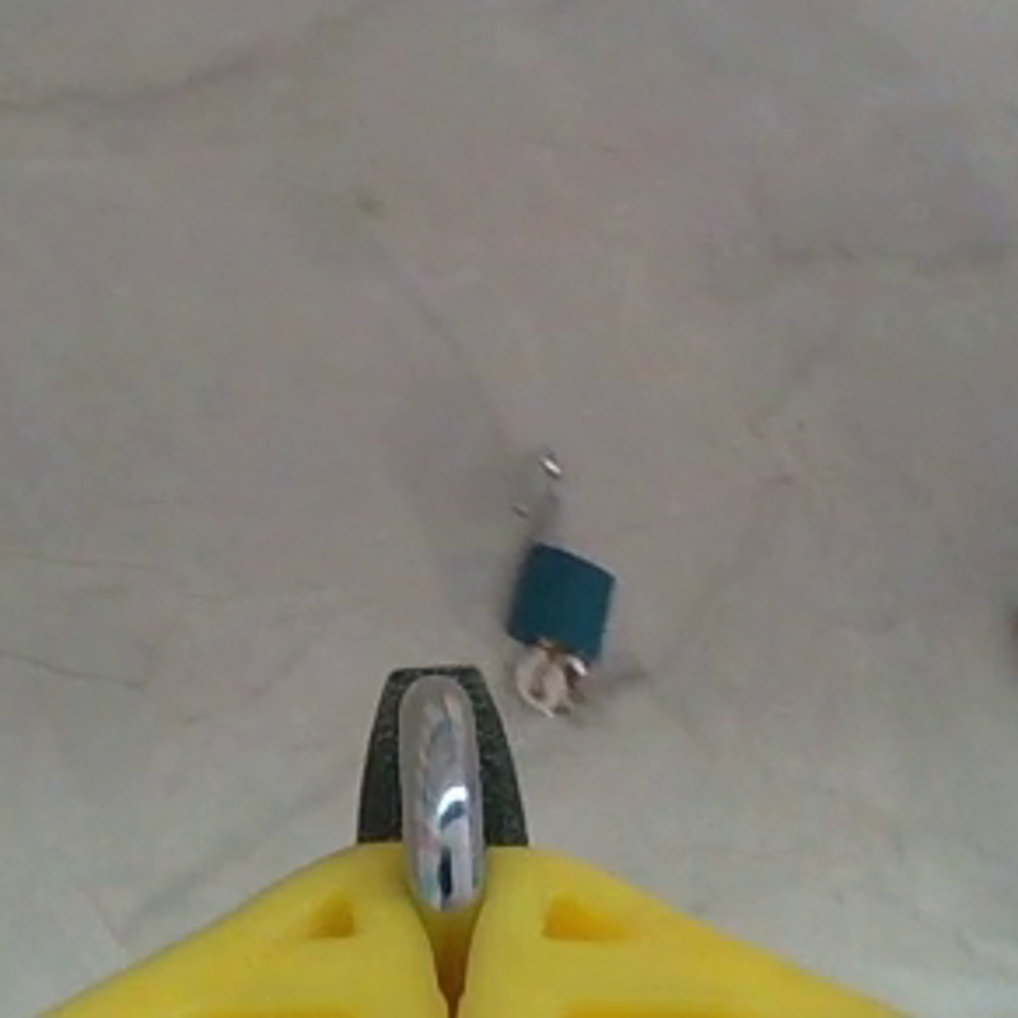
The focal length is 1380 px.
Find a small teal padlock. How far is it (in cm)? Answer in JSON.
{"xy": [557, 603], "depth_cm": 34.7}
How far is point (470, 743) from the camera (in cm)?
8.9
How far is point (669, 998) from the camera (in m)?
0.071
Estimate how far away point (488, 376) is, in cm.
37.5
